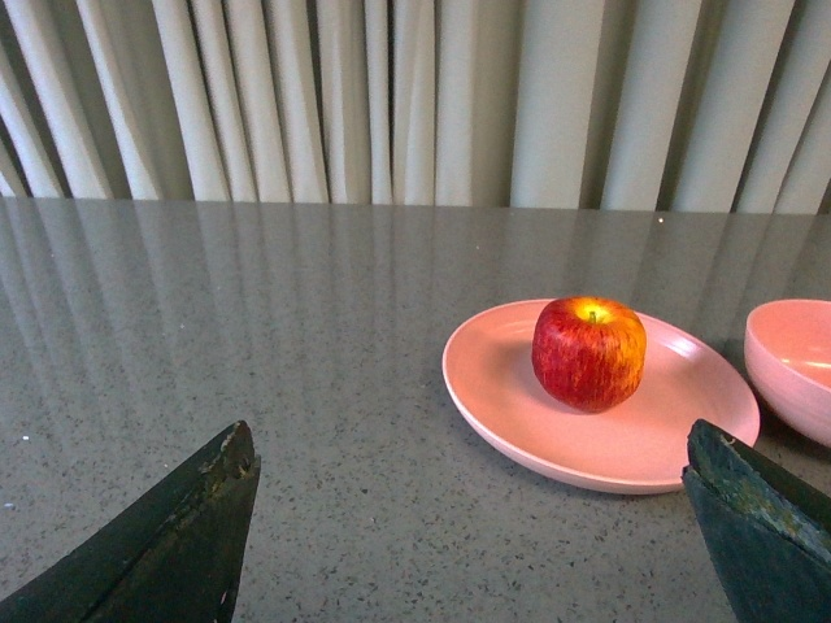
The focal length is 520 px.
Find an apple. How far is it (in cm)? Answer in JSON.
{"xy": [590, 338], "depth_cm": 30.4}
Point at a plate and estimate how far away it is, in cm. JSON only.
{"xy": [627, 448], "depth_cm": 31.0}
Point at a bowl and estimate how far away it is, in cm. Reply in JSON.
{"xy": [786, 331], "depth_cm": 37.1}
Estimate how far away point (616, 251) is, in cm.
60.4
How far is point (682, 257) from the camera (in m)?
0.59
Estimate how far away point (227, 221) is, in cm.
66.9
